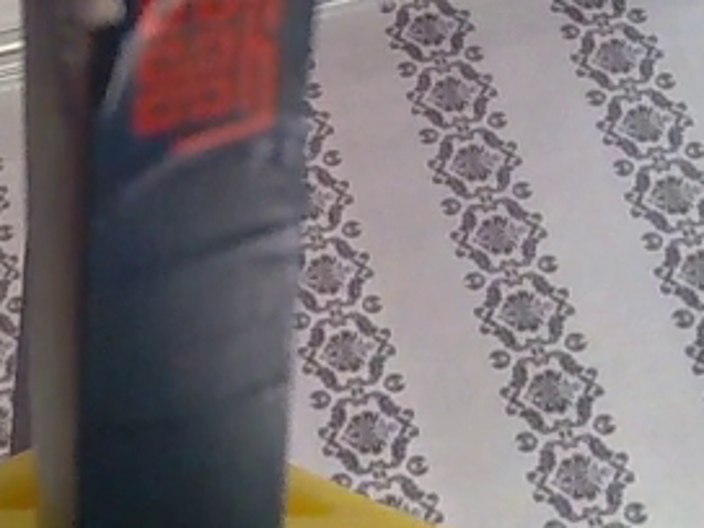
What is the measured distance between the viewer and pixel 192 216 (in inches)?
1.84

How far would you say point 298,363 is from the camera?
0.782 metres

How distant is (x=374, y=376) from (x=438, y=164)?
6.83 inches

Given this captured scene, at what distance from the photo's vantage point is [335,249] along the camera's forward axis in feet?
2.633

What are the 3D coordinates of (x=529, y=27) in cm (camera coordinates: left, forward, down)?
(-14.3, 85.9, -19.5)

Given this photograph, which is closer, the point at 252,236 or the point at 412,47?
the point at 252,236

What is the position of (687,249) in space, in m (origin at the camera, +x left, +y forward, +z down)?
(-0.243, 0.821, -0.014)

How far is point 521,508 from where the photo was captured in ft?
2.529

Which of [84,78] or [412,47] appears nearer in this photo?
[84,78]

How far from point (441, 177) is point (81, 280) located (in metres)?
0.783

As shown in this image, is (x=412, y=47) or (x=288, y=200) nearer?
(x=288, y=200)

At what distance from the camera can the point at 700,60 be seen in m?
0.860

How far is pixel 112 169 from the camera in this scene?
45mm

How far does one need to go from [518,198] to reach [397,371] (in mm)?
165

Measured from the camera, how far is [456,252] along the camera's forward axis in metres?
0.808

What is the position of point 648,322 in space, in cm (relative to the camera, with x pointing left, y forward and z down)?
(-21.0, 80.6, 3.9)

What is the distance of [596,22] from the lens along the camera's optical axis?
0.864 m

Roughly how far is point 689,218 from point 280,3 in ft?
2.695

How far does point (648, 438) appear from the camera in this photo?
787 millimetres

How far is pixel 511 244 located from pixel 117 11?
0.782 m

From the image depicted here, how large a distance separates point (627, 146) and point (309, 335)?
288 mm
